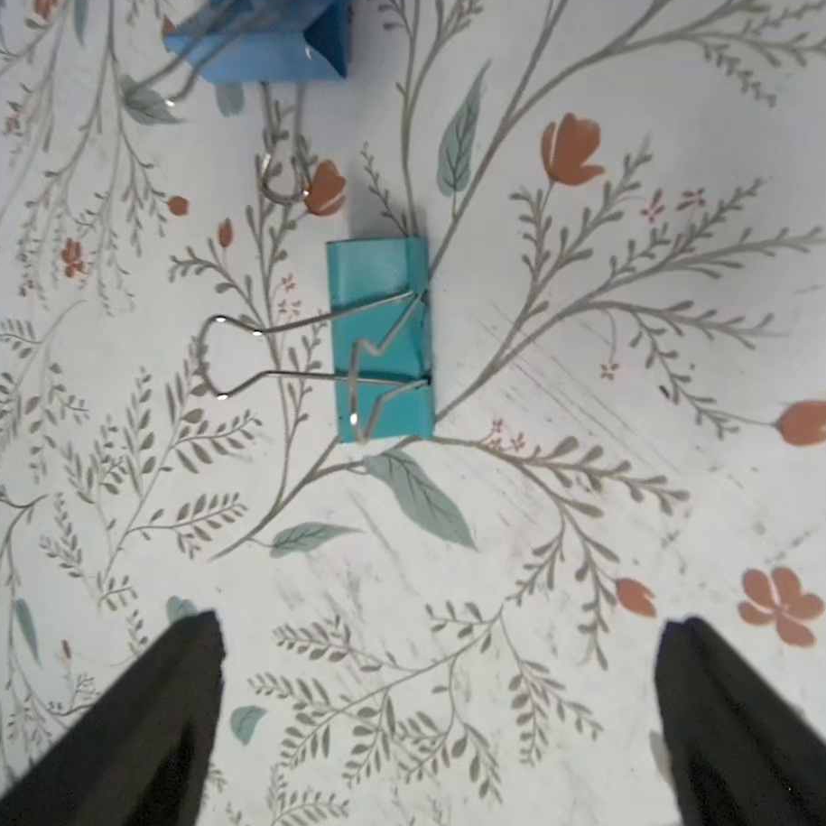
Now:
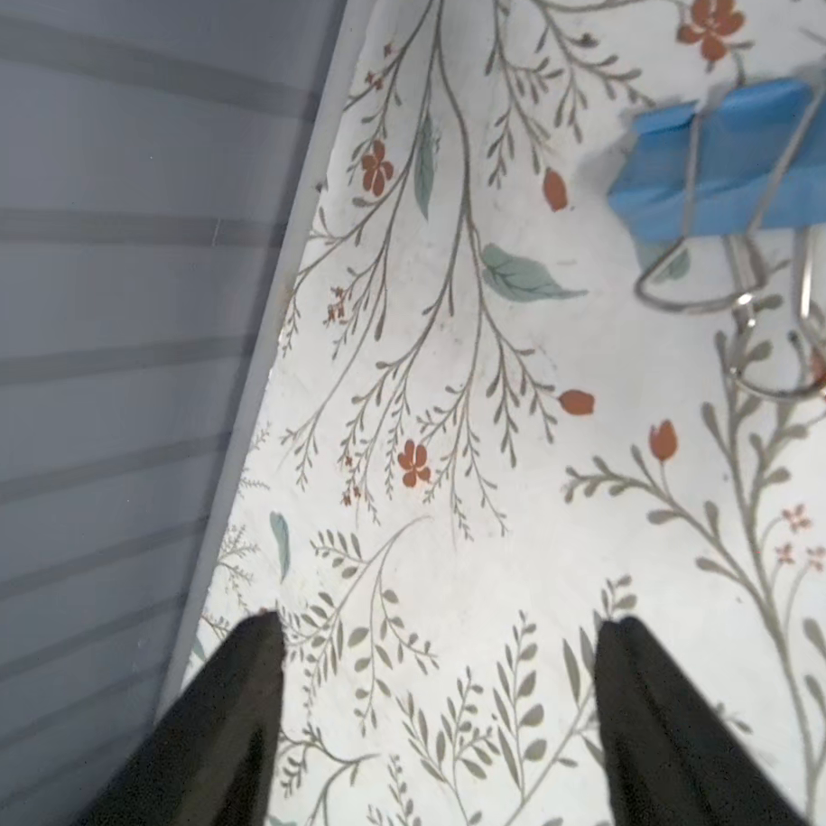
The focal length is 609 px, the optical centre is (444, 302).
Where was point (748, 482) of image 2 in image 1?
[267, 263]
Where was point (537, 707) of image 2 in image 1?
[150, 434]
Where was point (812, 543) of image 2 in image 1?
[294, 299]
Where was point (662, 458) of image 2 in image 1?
[223, 245]
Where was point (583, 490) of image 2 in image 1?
[180, 272]
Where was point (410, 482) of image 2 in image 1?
[69, 273]
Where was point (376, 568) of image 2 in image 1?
[45, 346]
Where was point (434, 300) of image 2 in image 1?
[87, 118]
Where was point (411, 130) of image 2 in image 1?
out of view
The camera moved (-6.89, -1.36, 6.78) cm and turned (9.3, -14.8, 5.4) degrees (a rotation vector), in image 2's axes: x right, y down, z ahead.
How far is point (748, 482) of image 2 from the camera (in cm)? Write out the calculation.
Same point in image 1: (267, 263)
Lens distortion: small, but non-square pixels can throw off triangulation
Estimated depth ~ 12.9 cm
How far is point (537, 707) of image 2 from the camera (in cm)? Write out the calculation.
Same point in image 1: (150, 434)
Lens distortion: small, but non-square pixels can throw off triangulation
Estimated depth ~ 17.0 cm
